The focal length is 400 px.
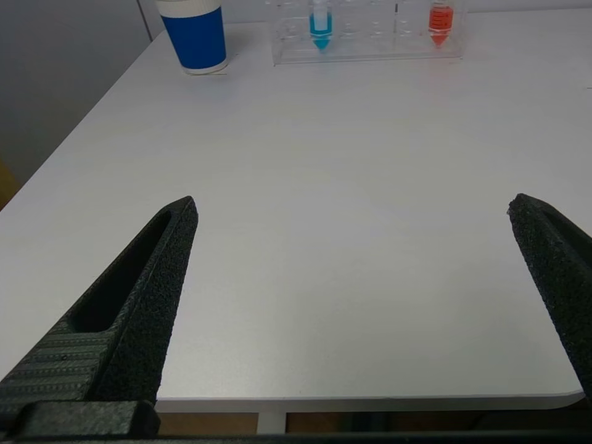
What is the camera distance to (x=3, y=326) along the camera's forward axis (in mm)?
267

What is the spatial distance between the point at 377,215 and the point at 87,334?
0.805 ft

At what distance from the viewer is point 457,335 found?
8.76 inches

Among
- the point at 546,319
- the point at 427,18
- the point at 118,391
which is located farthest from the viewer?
the point at 427,18

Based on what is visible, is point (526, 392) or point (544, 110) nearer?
point (526, 392)

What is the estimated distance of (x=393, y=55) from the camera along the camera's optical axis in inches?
19.36

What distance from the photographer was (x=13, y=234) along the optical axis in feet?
1.081

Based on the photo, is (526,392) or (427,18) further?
(427,18)

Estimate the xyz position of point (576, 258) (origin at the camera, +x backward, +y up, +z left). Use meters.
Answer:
(-0.085, -0.008, -0.064)

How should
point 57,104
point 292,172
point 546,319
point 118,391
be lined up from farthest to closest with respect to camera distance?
point 57,104
point 292,172
point 546,319
point 118,391

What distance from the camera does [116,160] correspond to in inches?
15.27

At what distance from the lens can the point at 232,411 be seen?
0.723 feet

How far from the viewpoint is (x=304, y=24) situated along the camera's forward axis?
1.606 ft

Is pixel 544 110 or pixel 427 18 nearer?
pixel 544 110

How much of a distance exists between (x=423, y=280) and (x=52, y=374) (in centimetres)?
22.2

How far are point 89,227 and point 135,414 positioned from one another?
0.299m

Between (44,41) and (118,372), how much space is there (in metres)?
0.875

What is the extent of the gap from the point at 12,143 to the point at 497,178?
3.319ft

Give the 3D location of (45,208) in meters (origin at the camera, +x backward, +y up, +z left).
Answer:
(-0.348, 0.012, 0.208)

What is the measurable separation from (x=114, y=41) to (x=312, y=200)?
2.069ft

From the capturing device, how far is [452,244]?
27.0 centimetres

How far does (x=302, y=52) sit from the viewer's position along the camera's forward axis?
508mm

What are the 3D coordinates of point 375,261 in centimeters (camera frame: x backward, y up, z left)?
(-26.7, -2.7, -5.5)
